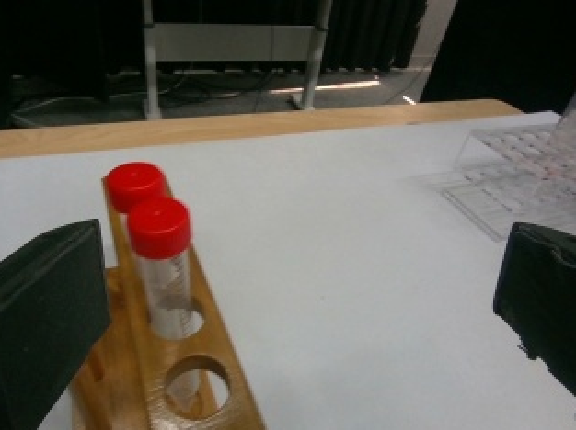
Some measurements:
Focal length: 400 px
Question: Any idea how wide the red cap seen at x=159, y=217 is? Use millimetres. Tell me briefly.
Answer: Somewhere near 19 millimeters.

